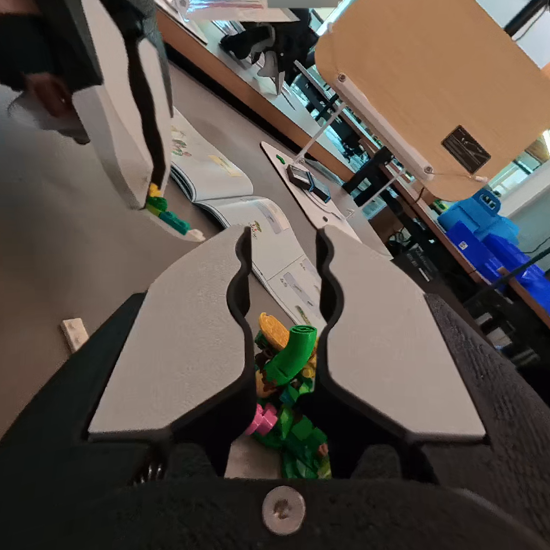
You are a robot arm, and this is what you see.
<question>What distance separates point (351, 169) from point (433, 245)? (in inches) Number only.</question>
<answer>48.0</answer>
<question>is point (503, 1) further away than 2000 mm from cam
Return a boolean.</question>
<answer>true</answer>
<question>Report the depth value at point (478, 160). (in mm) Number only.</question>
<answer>546</answer>
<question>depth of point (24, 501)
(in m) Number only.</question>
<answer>0.058</answer>
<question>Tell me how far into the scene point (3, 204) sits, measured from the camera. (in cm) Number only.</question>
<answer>19.4</answer>
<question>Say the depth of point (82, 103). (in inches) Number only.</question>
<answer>6.1</answer>
